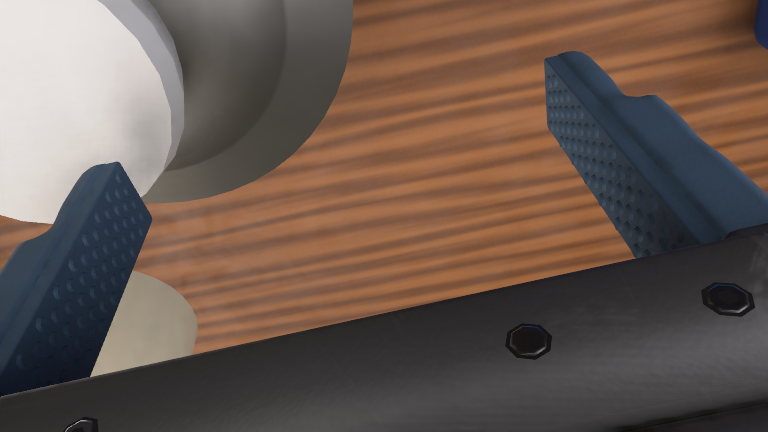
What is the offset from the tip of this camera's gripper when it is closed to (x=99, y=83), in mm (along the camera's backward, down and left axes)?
(4, -15, 61)

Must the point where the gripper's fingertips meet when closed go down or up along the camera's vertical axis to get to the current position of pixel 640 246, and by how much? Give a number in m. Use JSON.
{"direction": "down", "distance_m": 0.025}

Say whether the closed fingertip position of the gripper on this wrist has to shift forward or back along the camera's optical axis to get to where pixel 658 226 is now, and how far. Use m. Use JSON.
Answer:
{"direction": "back", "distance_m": 0.057}

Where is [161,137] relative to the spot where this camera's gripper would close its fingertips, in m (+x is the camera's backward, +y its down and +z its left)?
(-0.007, -0.002, 0.049)

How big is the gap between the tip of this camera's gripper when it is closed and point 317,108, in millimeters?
71

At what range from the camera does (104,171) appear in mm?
144

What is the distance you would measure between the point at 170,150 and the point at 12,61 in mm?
43

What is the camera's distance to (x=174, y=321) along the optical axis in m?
0.322

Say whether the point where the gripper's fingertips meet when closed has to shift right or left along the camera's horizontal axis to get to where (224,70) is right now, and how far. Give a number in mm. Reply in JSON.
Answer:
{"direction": "left", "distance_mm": 38}

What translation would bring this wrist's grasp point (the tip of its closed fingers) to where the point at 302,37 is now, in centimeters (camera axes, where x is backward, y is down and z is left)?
(-4.3, -4.1, 1.5)

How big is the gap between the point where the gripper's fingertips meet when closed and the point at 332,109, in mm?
317

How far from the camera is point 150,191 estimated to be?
0.229m

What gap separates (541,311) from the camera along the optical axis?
0.206 ft

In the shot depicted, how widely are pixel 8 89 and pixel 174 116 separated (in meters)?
0.040

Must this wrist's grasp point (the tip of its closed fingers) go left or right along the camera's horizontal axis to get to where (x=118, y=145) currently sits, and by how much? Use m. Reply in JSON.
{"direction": "left", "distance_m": 0.061}

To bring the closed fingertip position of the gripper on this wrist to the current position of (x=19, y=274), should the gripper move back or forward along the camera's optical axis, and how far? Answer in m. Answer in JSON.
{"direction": "back", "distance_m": 0.037}

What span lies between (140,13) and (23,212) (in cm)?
7.1

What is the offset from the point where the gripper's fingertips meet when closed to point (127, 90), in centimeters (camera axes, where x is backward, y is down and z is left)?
(0.2, -1.3, 5.4)

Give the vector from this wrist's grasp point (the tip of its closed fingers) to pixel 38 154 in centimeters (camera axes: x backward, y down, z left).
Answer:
(-0.6, 0.2, 8.3)

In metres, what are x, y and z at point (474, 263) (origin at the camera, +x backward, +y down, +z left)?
(-0.573, 0.048, -0.091)
